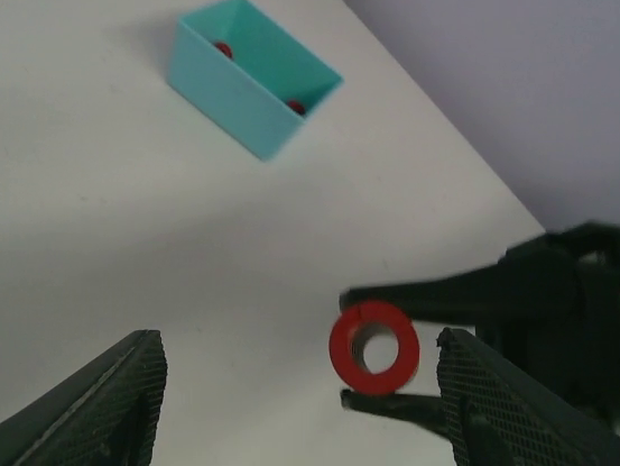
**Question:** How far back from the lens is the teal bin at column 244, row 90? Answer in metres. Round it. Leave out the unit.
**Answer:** 0.39

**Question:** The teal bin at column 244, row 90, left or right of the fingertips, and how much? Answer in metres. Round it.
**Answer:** 0.04 to the left

